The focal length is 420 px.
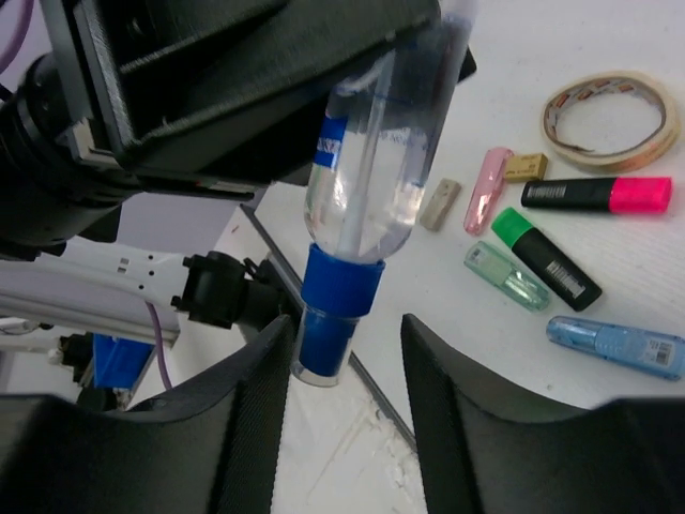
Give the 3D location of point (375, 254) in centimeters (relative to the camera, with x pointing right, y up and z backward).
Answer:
(0.6, 0.2, -11.2)

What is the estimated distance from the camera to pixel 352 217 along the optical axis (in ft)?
0.355

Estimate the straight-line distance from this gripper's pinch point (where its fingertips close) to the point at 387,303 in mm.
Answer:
305

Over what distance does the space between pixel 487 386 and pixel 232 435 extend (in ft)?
0.167

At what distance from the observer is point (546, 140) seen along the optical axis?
0.353 metres

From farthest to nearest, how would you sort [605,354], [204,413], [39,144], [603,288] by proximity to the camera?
[603,288], [605,354], [39,144], [204,413]

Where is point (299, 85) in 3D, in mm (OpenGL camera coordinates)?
(-12, 41, -96)

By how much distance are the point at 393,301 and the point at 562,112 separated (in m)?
0.237

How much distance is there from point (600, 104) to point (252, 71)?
13.49 inches

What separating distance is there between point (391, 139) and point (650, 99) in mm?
315

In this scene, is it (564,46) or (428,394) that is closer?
(428,394)

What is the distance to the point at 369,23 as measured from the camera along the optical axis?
90 mm

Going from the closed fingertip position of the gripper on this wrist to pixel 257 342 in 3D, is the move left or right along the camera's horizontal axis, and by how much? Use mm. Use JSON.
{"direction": "left", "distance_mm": 25}

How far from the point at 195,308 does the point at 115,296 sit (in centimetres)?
40.8

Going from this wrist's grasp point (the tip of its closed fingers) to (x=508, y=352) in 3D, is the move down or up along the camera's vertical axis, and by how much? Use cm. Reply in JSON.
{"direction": "down", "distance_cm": 5.4}

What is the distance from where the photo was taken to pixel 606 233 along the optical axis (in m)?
0.308

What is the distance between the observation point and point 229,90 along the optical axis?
0.105m

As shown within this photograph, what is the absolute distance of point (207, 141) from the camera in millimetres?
106

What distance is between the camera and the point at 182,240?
78.3 cm

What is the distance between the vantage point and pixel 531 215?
358 mm

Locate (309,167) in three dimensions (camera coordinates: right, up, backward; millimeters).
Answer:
(-15, 34, -150)

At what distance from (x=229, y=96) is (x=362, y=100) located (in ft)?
0.108

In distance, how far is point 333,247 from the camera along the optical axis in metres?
0.111

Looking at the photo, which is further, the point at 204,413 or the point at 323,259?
the point at 323,259

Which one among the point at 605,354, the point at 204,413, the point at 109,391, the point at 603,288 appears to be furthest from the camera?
the point at 109,391

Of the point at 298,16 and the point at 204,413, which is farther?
the point at 298,16

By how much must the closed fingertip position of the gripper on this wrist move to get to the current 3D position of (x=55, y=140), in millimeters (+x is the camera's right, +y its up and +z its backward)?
(-105, 62, 0)
